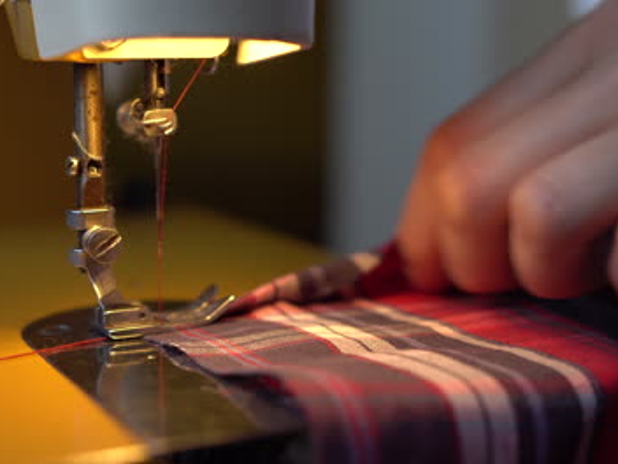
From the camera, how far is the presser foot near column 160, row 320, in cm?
From where the picture was taken, the presser foot near column 160, row 320 is about 32.3cm away.
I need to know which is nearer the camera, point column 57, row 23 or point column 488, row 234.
Of the two, point column 57, row 23 and point column 488, row 234, the one nearest the camera is point column 57, row 23.
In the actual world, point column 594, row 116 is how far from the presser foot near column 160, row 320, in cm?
A straight line from point column 594, row 116 to the presser foot near column 160, row 320 would be 10.0cm long.
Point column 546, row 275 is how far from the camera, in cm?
Relative to the camera, point column 546, row 275 sits at a depth of 32.8cm.
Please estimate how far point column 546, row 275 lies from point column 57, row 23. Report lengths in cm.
The vector from point column 546, row 275 to point column 57, row 23 has a length of 11.3cm.
